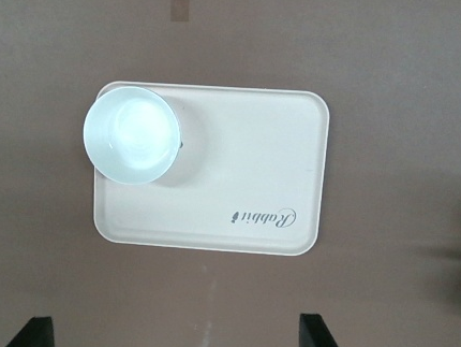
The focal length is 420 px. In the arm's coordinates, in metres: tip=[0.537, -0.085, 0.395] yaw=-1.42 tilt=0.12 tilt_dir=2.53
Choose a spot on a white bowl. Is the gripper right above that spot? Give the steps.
White bowl: at (131, 131)
Where the gripper would land: (221, 159)
Error right in the image ~ -0.116 m
Error up in the image ~ 0.041 m
Image right, in the arm's axes = (cos(yaw), sin(yaw)) = (cos(-1.42), sin(-1.42)) = (0.150, -0.989)
Image up, in the arm's axes = (-sin(yaw), cos(yaw)) = (0.989, 0.150)
Move = error right * image right + error up * image up = -0.116 * (0.150, -0.989) + 0.041 * (0.989, 0.150) = (0.023, 0.121) m
Target = tip + move = (0.537, -0.085) + (0.023, 0.121) = (0.560, 0.036) m
Length of the move = sqrt(0.023**2 + 0.121**2) = 0.123 m
Lined up (within 0.02 m)? 0.123 >= 0.02, so no
